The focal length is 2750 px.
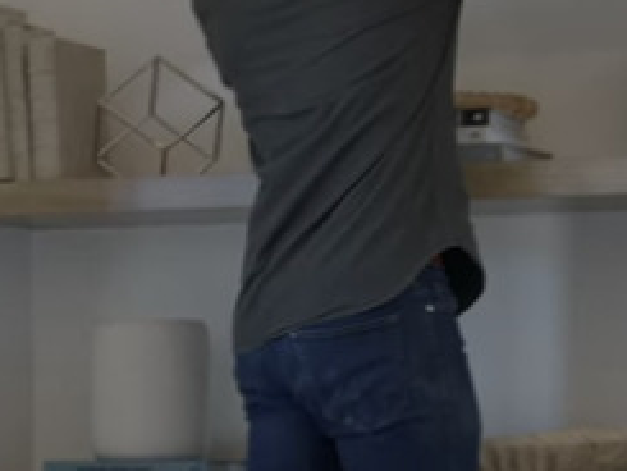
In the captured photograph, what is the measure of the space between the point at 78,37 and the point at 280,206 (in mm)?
1025

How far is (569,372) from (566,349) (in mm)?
36

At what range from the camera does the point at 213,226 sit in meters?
4.45

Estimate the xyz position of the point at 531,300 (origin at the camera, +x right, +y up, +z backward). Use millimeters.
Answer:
(337, -101, -4269)

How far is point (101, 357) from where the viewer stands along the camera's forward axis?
13.8 feet

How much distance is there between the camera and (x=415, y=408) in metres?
3.55

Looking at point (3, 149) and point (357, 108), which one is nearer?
point (357, 108)

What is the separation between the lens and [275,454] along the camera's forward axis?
3.67m

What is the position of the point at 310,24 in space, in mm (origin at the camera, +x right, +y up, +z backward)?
(-3, 278, -3621)

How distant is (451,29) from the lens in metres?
3.72

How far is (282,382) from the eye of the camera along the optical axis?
3.62 meters

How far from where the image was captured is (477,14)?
4.33 m

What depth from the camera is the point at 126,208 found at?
4.19m

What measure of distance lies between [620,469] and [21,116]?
3.56ft

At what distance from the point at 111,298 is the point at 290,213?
3.13 ft

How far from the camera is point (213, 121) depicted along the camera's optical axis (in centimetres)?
446

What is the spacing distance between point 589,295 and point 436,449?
745 mm

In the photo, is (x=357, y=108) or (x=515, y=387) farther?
(x=515, y=387)

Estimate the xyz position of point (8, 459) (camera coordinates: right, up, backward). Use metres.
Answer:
(-0.50, -0.36, -4.46)

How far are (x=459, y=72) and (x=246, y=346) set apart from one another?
0.84 m
